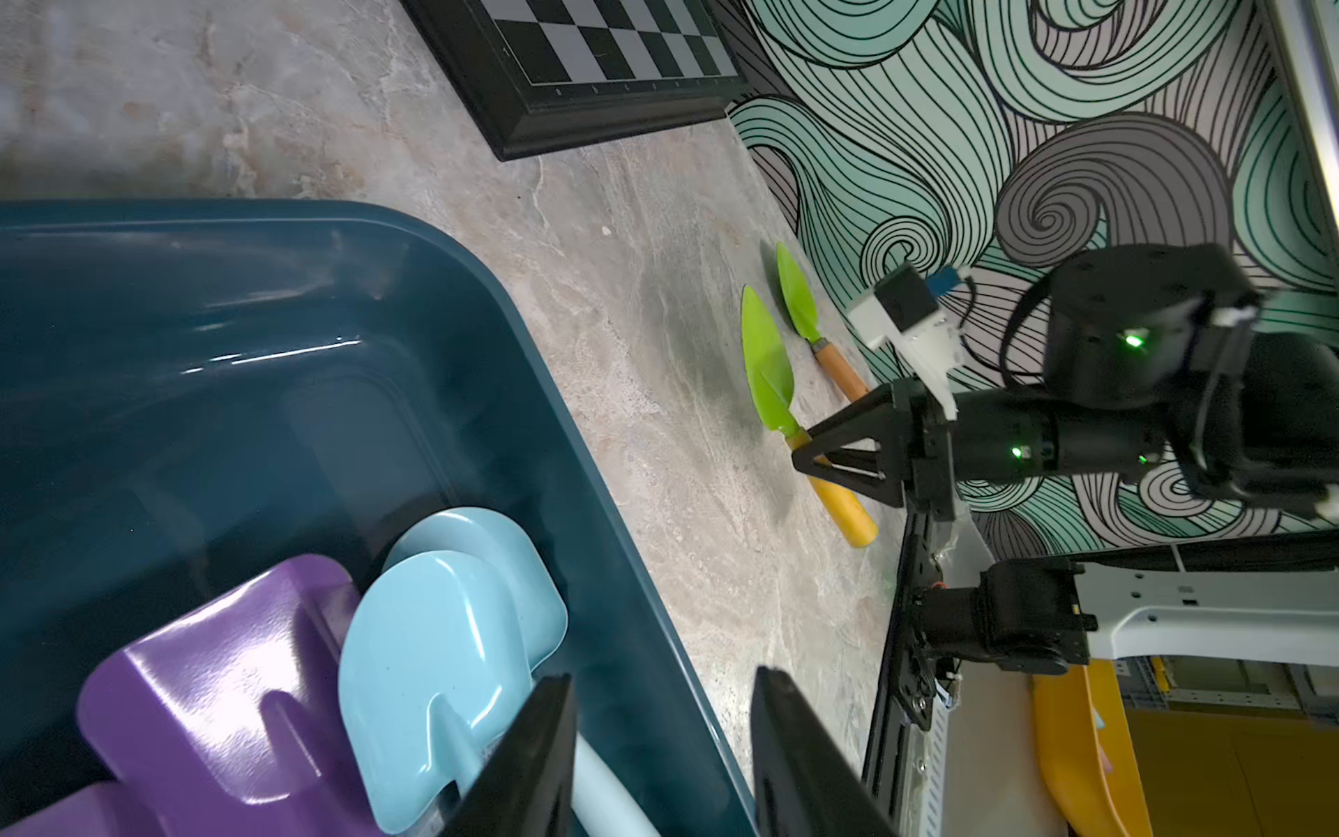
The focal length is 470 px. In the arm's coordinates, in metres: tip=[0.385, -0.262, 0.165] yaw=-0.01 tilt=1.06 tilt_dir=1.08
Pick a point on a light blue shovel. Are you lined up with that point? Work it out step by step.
Light blue shovel: at (462, 612)
Going straight down, the gripper lands at: (457, 666)
Error right in the picture: about -0.003 m
Error up in the picture: about 0.019 m
Picture right, in the arm's axes = (cos(yaw), sin(yaw)) = (cos(-0.01), sin(-0.01)) = (1.000, -0.010)
Picture up, in the arm's axes = (-sin(yaw), cos(yaw)) = (0.010, 1.000)
Move = error right * picture right + error up * picture up = -0.003 * (1.000, -0.010) + 0.019 * (0.010, 1.000) = (-0.003, 0.019) m
Target = tip + move = (0.385, -0.262) + (-0.003, 0.019) = (0.382, -0.243) m
Length of the move = sqrt((-0.003)^2 + 0.019^2) = 0.019 m
Lined up (within 0.02 m)? 0.019 < 0.02, so yes
